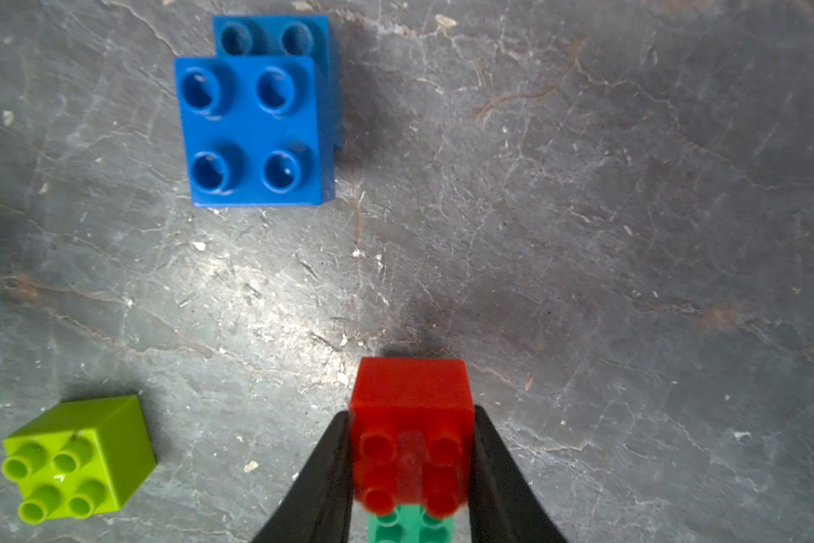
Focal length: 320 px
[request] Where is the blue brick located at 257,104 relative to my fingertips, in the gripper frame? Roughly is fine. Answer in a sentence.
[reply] The fingertips will meet the blue brick located at 257,104 after a gripper-frame move of 3 centimetres left, 8 centimetres up and 2 centimetres forward.
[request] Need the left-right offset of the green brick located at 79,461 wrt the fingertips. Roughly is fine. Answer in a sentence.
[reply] To be in line with the green brick located at 79,461, the fingertips should slide 11 centimetres left.
